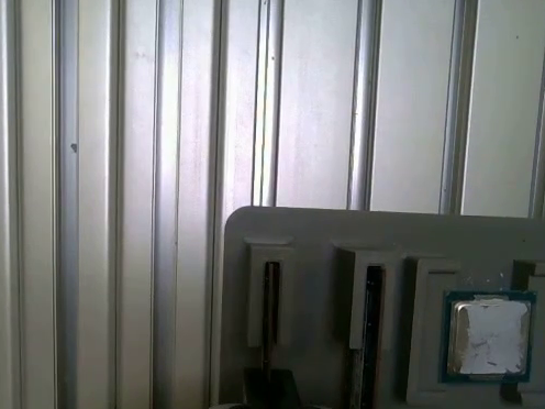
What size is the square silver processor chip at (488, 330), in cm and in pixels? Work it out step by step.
Actual size ≈ 3.3 cm
Endpoints: (487, 378), (490, 294)
Apparent size = √((490 − 487)² + (378 − 294)²) = 84 px
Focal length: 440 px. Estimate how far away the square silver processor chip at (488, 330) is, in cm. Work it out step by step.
Distance = focal length × actual size ÷ apparent size = 440 × 3.3 ÷ 84 = 17.3 cm
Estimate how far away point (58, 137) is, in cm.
17.0
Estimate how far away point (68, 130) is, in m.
0.170
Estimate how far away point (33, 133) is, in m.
0.169
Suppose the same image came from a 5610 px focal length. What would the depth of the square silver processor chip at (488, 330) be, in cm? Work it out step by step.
Distance = focal length × actual size ÷ apparent size = 5610 × 3.3 ÷ 84 = 220.4 cm
